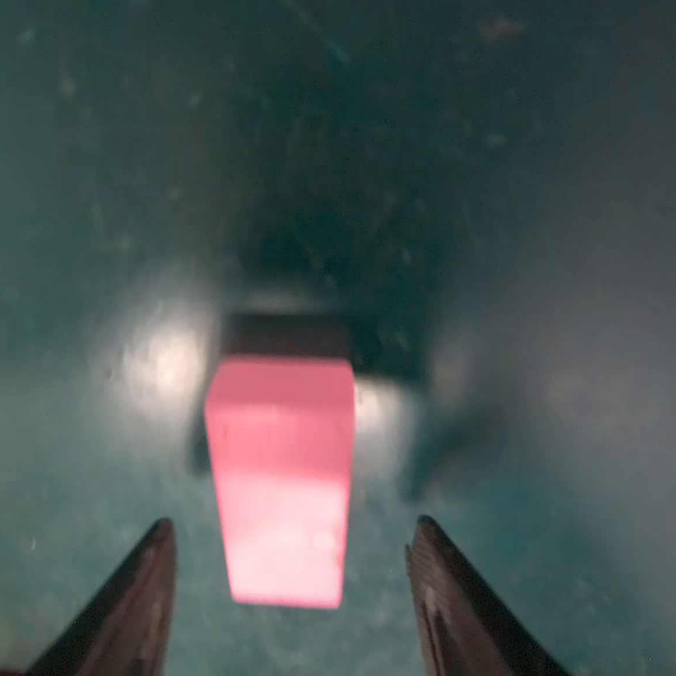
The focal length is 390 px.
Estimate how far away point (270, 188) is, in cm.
7.0
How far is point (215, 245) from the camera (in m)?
0.076
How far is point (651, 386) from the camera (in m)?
0.082
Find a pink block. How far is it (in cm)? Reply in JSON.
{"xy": [278, 401], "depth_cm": 7.1}
